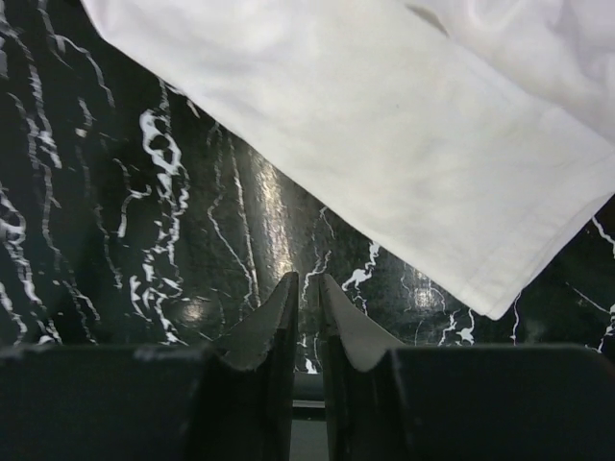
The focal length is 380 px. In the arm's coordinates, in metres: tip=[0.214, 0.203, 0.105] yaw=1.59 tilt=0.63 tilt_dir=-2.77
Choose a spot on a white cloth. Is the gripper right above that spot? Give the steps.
White cloth: at (457, 160)
Going straight down, the gripper lands at: (345, 222)
Gap right in the picture ~ 0.064 m
Gap up in the picture ~ 0.040 m
Picture right, in the arm's axes = (cos(yaw), sin(yaw)) = (cos(1.59), sin(1.59)) = (-0.019, 1.000)
Picture up, in the arm's axes = (-sin(yaw), cos(yaw)) = (-1.000, -0.019)
Move = gap right * picture right + gap up * picture up = 0.064 * (-0.019, 1.000) + 0.040 * (-1.000, -0.019) = (-0.041, 0.063) m
Target = tip + move = (0.214, 0.203) + (-0.041, 0.063) = (0.173, 0.266) m
Length of the move = sqrt((-0.041)**2 + 0.063**2) = 0.075 m
Lined up (within 0.02 m)? 0.075 >= 0.02, so no
